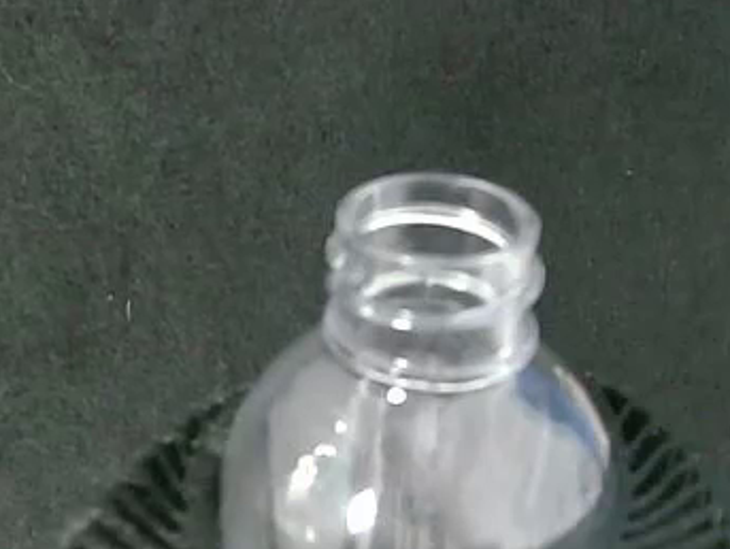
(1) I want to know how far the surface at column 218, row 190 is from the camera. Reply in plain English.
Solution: 0.188 m.
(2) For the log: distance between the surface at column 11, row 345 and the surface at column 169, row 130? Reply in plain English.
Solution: Around 0.051 m.
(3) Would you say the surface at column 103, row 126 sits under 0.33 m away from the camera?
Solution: Yes
